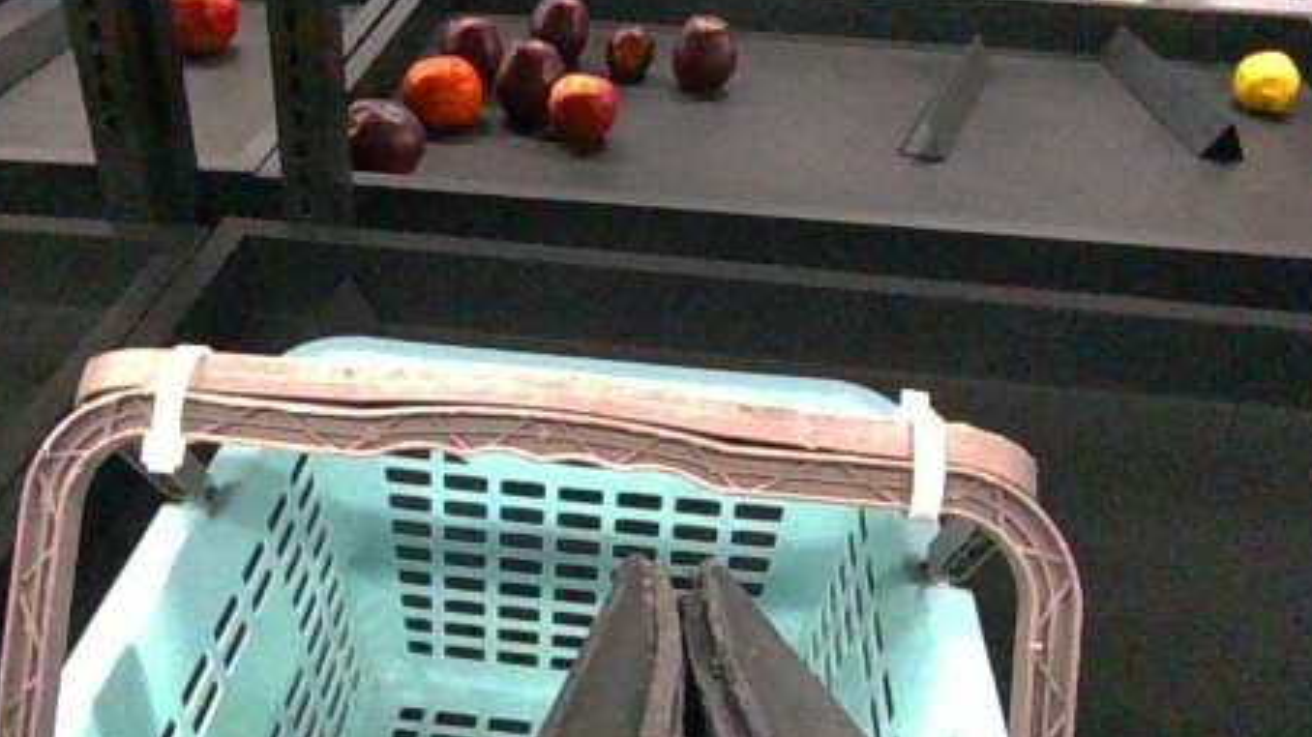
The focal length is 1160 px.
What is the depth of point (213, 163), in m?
1.01
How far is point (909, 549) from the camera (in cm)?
43.6
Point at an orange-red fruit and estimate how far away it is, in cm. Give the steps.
Pixel: (439, 88)
Endpoints: (402, 92), (483, 92)
Size in pixels = 483 - 402 = 81 px
Real size ≈ 9.3 cm
Depth = focal length · real size / size in pixels = 1160 · 9.3 / 81 = 133.2 cm
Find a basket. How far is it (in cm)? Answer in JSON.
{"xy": [306, 694], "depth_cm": 52.3}
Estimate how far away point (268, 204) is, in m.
1.00
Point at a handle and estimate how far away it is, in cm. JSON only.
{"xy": [724, 442], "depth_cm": 30.7}
